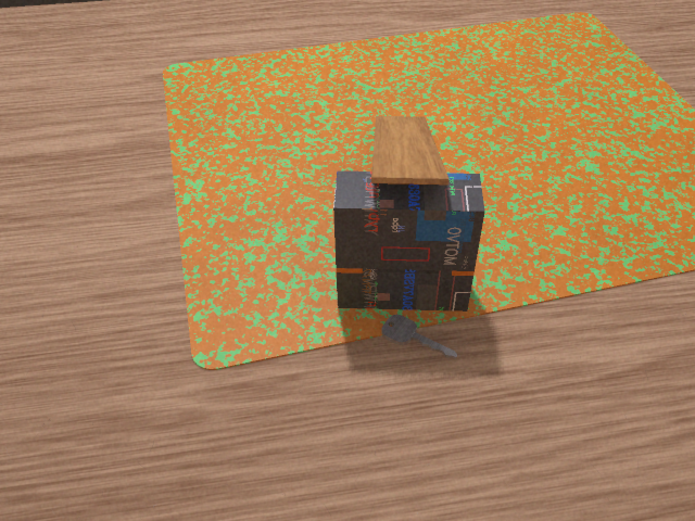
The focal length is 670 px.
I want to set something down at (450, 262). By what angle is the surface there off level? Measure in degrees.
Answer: 90 deg
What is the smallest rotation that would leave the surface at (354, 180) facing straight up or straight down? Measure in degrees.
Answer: 0 deg
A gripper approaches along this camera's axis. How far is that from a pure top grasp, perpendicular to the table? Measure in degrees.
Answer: 44 deg
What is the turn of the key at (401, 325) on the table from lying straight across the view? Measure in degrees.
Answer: 33 deg
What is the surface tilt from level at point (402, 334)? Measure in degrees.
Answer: 1 deg
